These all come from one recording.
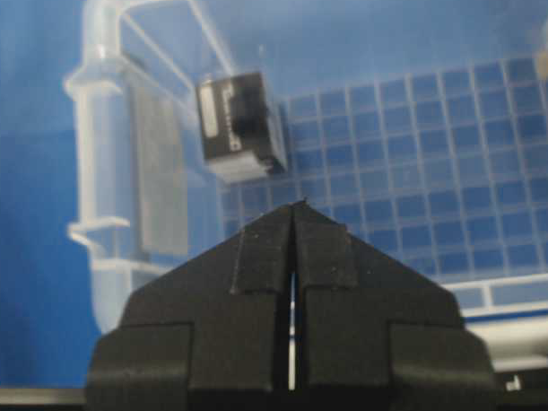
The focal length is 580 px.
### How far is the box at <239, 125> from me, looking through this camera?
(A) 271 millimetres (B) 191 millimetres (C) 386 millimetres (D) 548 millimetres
(C)

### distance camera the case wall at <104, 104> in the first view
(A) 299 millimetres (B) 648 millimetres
(A)

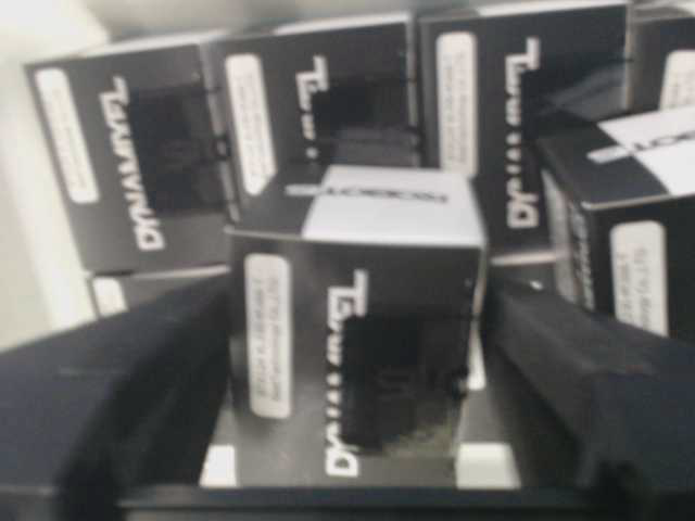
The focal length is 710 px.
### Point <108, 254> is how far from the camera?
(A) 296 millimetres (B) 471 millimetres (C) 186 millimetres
(C)

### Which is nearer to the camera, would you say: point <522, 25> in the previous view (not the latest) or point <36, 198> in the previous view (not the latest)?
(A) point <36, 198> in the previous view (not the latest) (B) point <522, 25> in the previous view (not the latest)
(B)

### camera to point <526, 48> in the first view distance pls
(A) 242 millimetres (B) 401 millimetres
(B)

